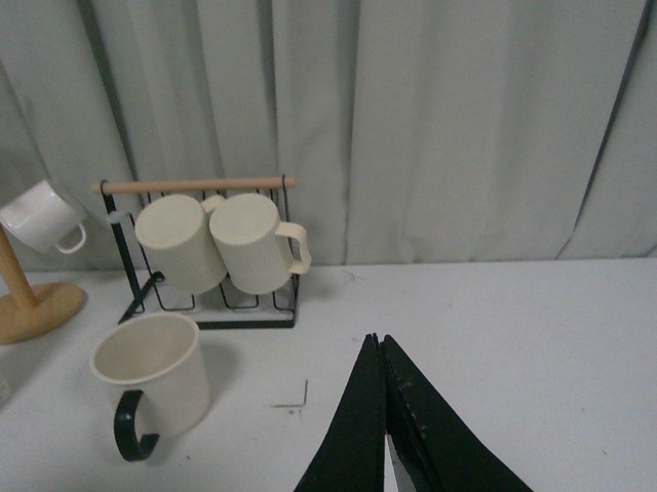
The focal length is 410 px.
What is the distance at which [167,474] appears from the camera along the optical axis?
0.351m

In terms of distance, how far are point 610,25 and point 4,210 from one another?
714 mm

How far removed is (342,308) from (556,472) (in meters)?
0.298

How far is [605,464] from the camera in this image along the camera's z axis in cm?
35.4

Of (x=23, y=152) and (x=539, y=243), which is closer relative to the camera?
(x=23, y=152)

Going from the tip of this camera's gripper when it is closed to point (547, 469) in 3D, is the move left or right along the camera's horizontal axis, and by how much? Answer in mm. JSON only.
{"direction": "right", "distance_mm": 182}

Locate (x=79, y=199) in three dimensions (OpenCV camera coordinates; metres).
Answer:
(-0.339, -0.070, 0.551)

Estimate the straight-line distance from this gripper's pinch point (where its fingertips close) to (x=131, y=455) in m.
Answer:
0.309

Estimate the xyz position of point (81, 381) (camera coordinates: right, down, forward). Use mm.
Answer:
(-273, 145, 447)

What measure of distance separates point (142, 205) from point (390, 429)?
1.714 feet

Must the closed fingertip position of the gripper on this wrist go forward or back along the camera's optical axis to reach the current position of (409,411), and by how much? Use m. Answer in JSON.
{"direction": "back", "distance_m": 0.029}

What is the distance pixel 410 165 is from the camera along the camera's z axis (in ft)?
1.758

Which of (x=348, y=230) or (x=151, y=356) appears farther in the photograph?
(x=348, y=230)

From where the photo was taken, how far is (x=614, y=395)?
420mm

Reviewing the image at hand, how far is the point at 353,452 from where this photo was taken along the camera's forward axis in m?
0.063

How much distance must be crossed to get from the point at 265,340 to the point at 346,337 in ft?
0.328

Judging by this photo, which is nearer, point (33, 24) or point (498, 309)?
point (33, 24)

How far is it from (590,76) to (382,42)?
9.84 inches

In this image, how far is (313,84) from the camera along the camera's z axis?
47.2 centimetres

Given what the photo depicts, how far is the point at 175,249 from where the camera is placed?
0.420 meters

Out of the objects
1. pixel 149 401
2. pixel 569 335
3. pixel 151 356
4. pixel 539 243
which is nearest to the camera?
pixel 149 401

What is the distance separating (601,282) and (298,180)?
1.551 ft

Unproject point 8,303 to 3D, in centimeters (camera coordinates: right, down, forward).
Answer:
(-43.8, 7.3, 55.4)

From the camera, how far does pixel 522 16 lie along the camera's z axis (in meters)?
0.441

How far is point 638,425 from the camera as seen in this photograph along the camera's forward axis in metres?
0.388

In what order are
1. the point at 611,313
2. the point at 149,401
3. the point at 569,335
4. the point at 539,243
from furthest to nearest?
the point at 539,243 → the point at 611,313 → the point at 569,335 → the point at 149,401

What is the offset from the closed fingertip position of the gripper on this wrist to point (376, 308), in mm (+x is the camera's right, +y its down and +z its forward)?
(57, 55, 457)
